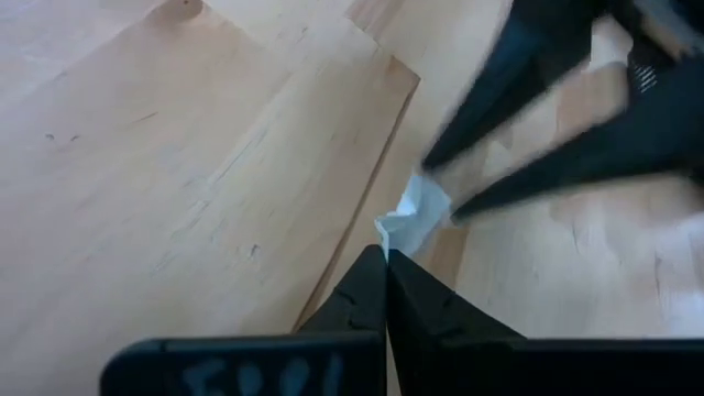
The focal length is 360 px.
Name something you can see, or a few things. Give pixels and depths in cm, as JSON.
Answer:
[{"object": "small white crumpled packet", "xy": [416, 211], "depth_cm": 12.8}]

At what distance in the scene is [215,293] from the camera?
8.7cm

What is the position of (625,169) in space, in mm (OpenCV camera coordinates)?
(74, -9, 96)

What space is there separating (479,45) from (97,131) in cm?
18.2

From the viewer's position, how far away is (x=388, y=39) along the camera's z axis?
6.17 inches

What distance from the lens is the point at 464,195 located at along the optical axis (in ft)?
0.473

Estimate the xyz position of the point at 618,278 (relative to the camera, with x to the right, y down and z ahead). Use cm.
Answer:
(13.3, 3.9, 17.7)

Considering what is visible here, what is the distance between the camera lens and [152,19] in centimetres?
10.5

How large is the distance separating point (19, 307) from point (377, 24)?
5.98 inches

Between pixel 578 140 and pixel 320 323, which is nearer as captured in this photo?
pixel 320 323

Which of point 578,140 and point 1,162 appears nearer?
point 1,162

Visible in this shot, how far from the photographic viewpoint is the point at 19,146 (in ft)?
0.256

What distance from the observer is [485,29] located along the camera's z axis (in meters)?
0.204

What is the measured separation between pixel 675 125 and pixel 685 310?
179 mm

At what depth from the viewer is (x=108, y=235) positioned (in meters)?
0.080

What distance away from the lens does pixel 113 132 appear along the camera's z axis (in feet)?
0.291

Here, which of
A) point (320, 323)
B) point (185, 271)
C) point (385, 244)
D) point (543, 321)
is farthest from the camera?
point (543, 321)

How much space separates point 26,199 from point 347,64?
0.348 ft
